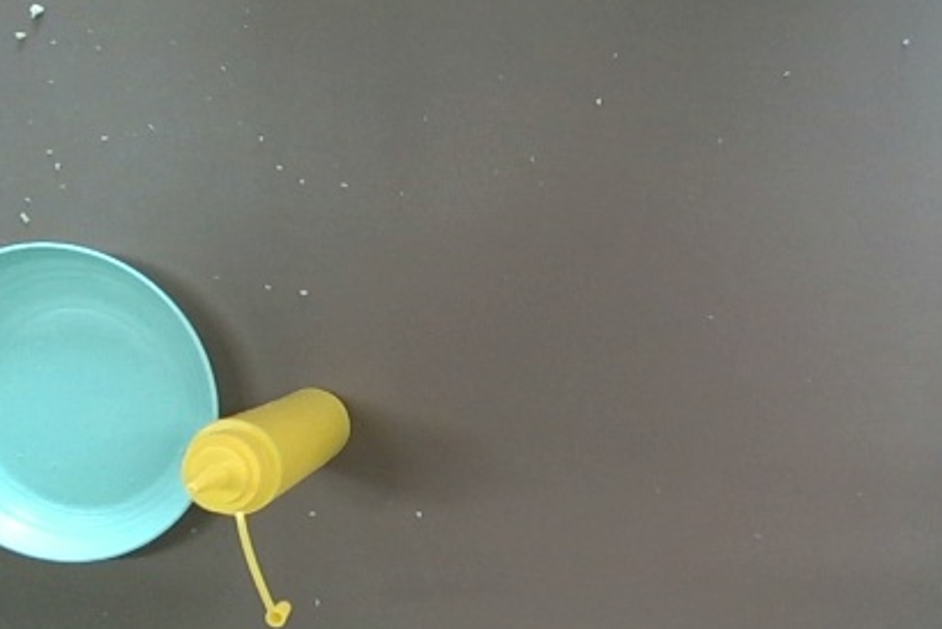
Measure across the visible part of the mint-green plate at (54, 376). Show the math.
Actual span ≈ 19.7 cm
Edges: (5, 548), (101, 254)
Apparent span = √((101 - 5)² + (548 - 254)²) = 309 px
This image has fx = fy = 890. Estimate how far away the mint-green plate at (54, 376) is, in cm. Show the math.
Depth = focal length × actual span / apparent span = 890 × 19.7 / 309 = 56.7 cm
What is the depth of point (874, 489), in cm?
56.8
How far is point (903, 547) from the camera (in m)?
0.574
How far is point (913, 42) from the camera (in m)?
0.527
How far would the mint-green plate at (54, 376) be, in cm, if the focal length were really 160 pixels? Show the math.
Depth = focal length × actual span / apparent span = 160 × 19.7 / 309 = 10.2 cm
